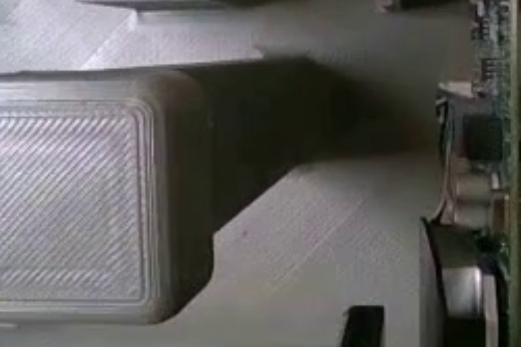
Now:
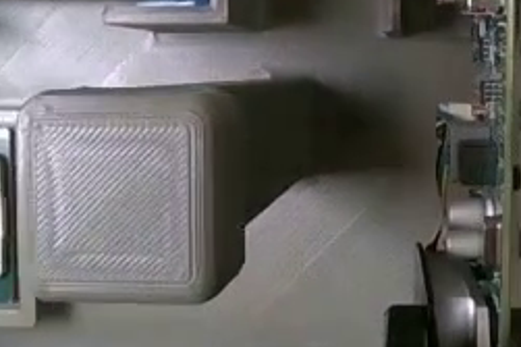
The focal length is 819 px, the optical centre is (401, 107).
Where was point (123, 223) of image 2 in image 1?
[63, 231]
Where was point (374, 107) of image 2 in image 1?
[377, 87]
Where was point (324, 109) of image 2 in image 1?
[323, 90]
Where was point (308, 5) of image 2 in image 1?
out of view
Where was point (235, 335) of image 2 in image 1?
[232, 333]
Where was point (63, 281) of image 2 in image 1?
out of view
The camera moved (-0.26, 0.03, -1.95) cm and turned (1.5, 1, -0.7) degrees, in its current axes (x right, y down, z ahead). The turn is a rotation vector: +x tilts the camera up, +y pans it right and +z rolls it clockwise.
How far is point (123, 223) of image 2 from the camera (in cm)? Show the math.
Match in image 1: (63, 231)
Lens distortion: small
Without the rotation = (63, 231) rotated by (-1.5, -1, 0.7) degrees = (43, 250)
Shift in x = 43 - 123 = -80 px
Pixels from centre = 43 - 401 = -358 px
Depth = (focal length * move right - pixels from centre * move ahead) / shift = (819 * (-0.26) - (-358) * (-1.95)) / (-80) = (-212.94 - 698.1) / (-80) = -911.04 / (-80) = 11.4 cm
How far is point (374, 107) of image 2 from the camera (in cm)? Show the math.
Match in image 1: (377, 87)
Lens distortion: small
Without the rotation = (377, 87) rotated by (-1.5, -1, 0.7) degrees = (363, 108)
Shift in x = 363 - 374 = -11 px
Pixels from centre = 363 - 401 = -38 px
Depth = (focal length * move right - pixels from centre * move ahead) / shift = (819 * (-0.26) - (-38) * (-1.95)) / (-11) = (-212.94 - 74.1) / (-11) = -287.04 / (-11) = 26.1 cm
